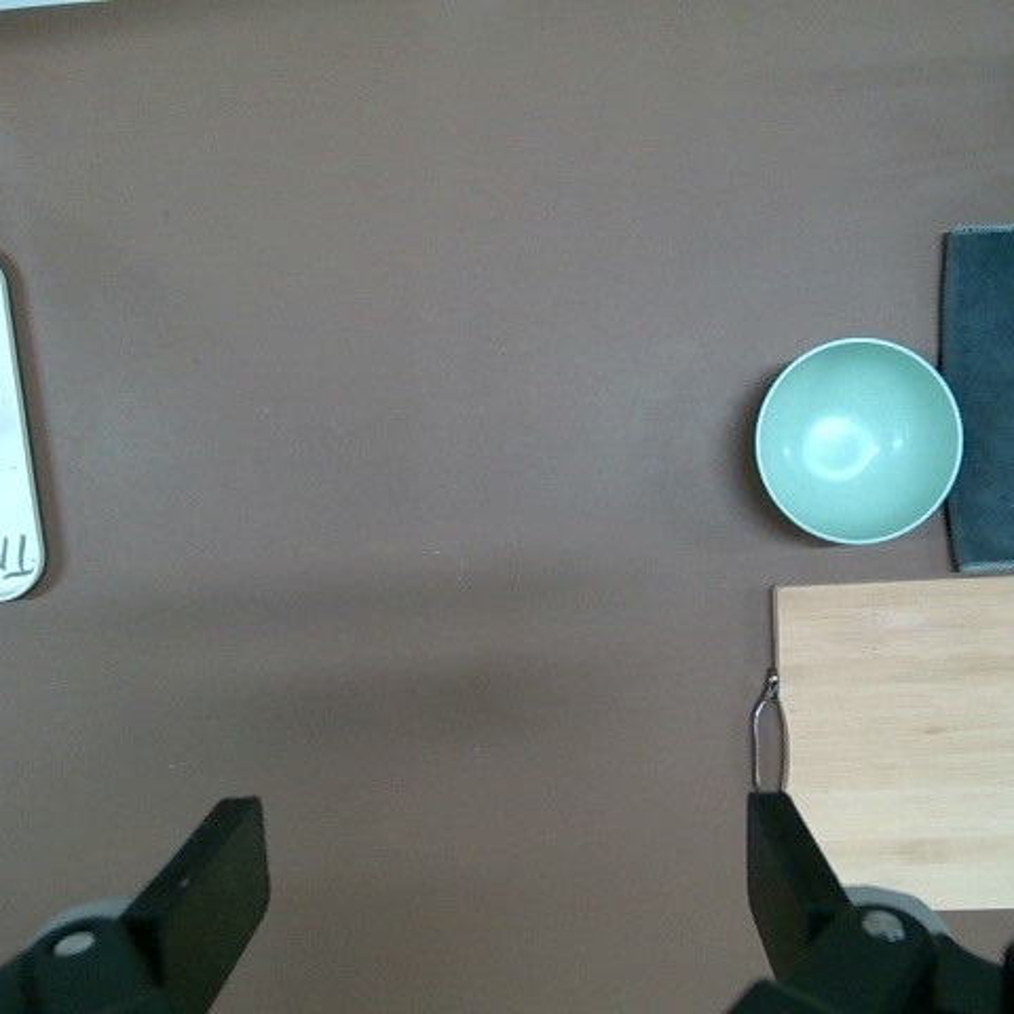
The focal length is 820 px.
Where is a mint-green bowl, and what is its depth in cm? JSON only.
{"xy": [860, 421], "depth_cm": 56.4}
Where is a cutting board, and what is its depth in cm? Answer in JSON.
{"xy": [960, 776], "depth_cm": 57.0}
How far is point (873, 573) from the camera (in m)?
0.582
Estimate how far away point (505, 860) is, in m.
0.601
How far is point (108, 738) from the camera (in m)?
0.609
